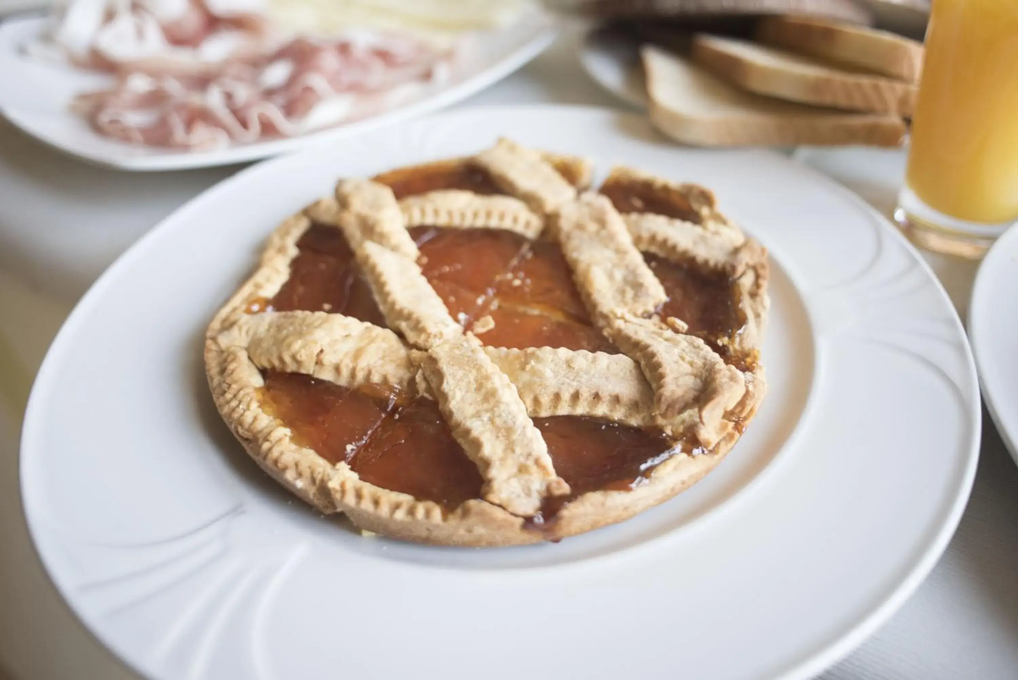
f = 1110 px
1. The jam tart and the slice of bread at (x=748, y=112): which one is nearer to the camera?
The jam tart.
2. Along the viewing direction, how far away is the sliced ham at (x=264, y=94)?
528 millimeters.
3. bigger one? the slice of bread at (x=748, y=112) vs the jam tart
The jam tart.
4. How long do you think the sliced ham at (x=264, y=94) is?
172 millimeters.
